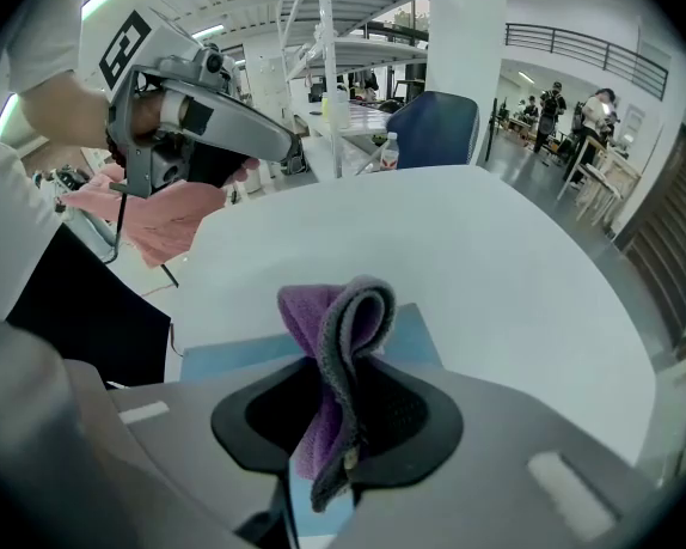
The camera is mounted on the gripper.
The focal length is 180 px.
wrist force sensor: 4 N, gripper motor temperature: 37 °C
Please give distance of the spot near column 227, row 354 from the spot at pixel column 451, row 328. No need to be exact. 19 cm
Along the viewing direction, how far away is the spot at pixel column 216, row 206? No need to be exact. 76 cm
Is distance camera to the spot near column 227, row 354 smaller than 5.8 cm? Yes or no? No
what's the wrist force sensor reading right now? the wrist force sensor reads 4 N.
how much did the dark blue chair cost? can't tell from the photo
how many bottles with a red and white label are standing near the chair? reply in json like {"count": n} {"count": 1}
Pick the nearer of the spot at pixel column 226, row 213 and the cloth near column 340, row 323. The cloth near column 340, row 323
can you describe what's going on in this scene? a gripper is holding a folded purple and grey cloth over a white table with a flat blue sheet on it. to the left, someone's arm is working a second gripper device near some pink fabric. behind the table there's a chair, some white shelving and a few people farther off in a bright indoor space.
